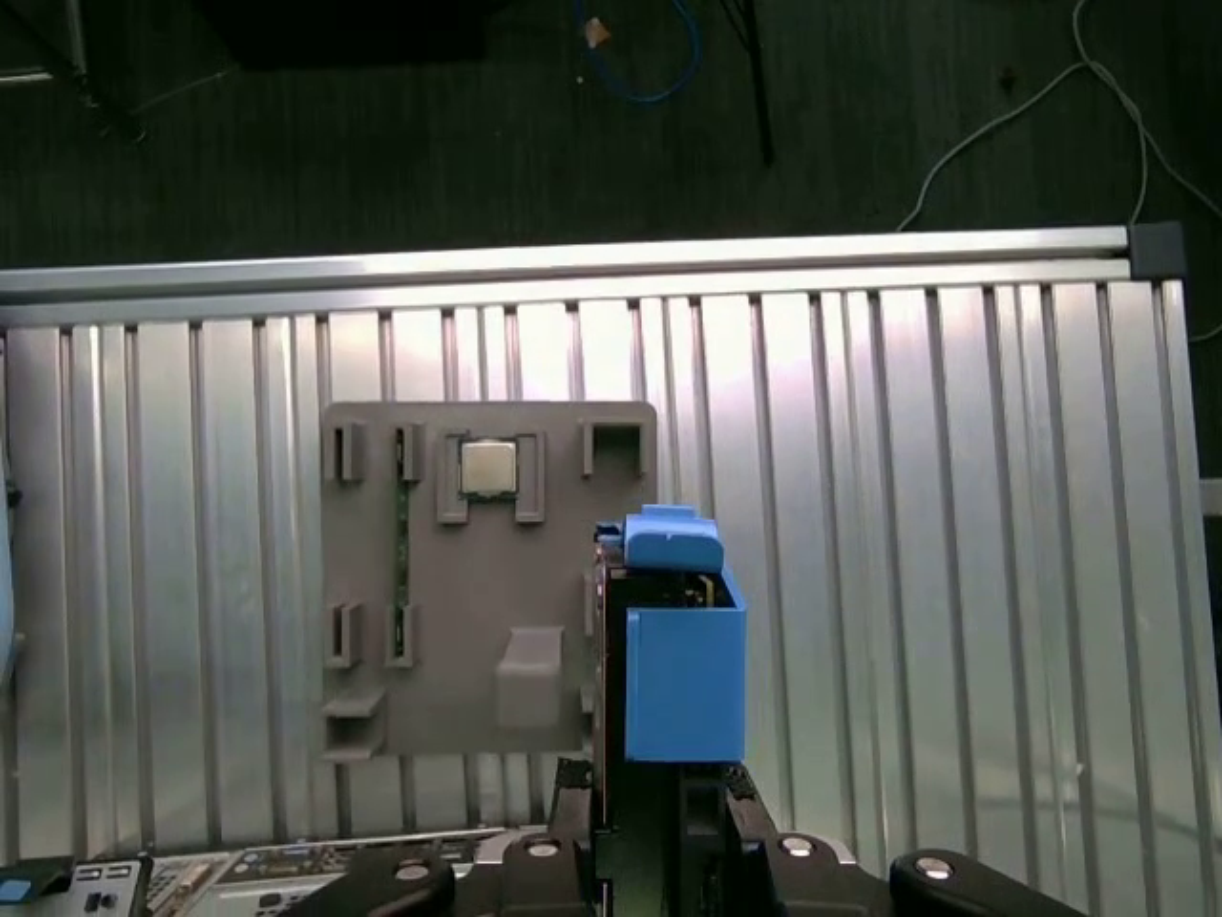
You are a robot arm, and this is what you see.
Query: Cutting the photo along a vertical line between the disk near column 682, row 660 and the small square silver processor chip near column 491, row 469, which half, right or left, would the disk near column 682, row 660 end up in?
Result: Right
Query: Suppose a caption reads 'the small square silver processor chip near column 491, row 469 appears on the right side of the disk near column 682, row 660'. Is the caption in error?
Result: Yes
